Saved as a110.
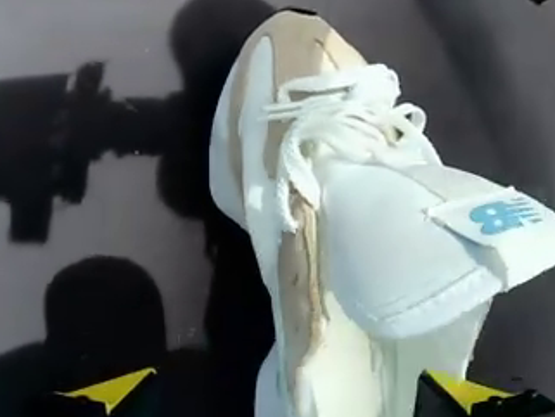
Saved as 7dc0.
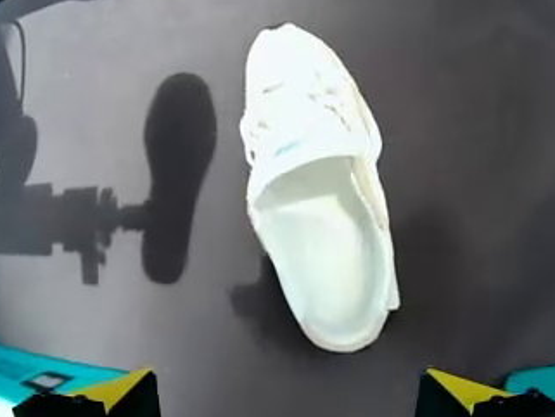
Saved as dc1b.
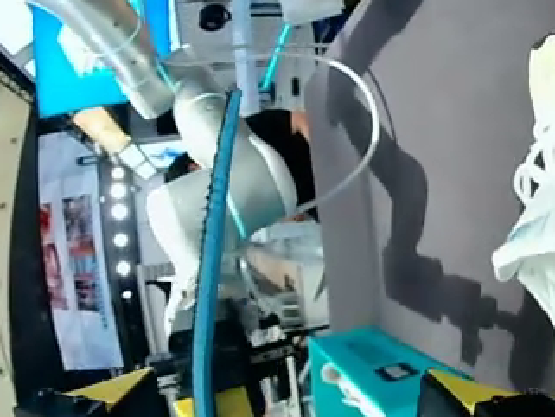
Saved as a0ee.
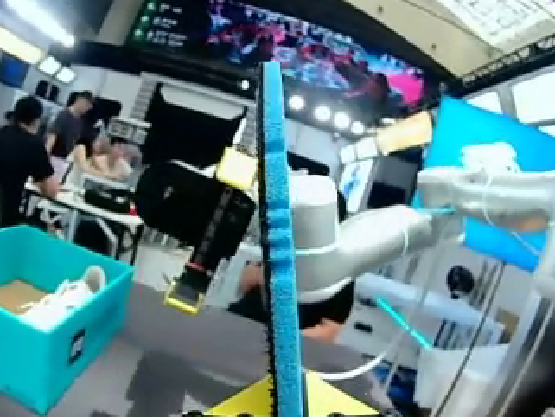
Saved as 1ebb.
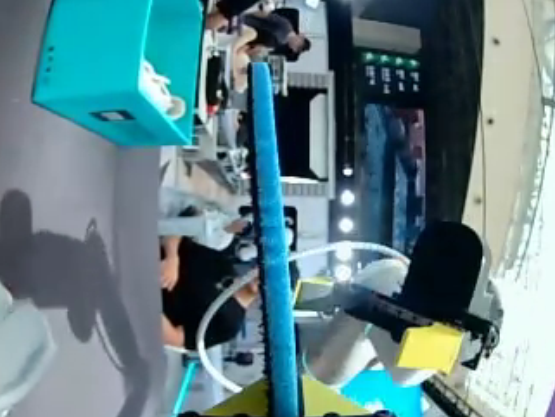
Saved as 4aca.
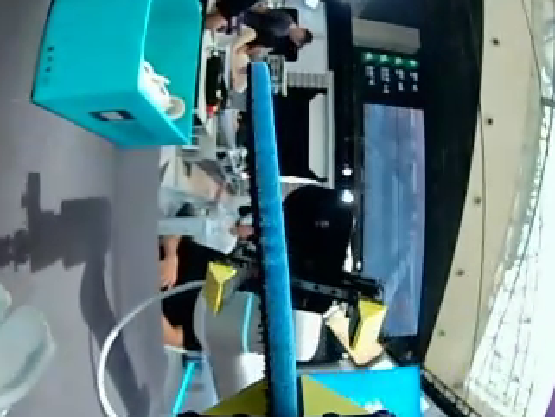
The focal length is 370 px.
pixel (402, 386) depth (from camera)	152.4 centimetres.
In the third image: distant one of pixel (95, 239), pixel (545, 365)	Pixel (95, 239).
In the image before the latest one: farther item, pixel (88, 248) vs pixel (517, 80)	Pixel (517, 80).
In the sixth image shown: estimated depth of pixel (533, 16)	430.4 centimetres.
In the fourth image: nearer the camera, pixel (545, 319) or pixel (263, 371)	Pixel (263, 371).
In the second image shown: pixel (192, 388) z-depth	37.0 centimetres.
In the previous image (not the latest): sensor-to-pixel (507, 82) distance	484.0 centimetres.
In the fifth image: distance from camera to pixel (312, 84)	674.8 centimetres.
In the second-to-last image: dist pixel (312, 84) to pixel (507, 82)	359.4 centimetres.
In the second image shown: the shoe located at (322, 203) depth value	24.5 centimetres.
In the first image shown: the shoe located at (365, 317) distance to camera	7.6 centimetres.
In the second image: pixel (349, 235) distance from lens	24.8 centimetres.
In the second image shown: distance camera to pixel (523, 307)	29.8 centimetres.
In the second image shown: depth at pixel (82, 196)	40.8 centimetres.
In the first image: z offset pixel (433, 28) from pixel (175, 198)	9.6 centimetres.
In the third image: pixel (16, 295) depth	475.1 centimetres.
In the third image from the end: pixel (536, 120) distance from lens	289.6 centimetres.
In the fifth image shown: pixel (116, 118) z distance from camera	46.4 centimetres.
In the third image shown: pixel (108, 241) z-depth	607.2 centimetres.
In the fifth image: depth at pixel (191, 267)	159.1 centimetres.
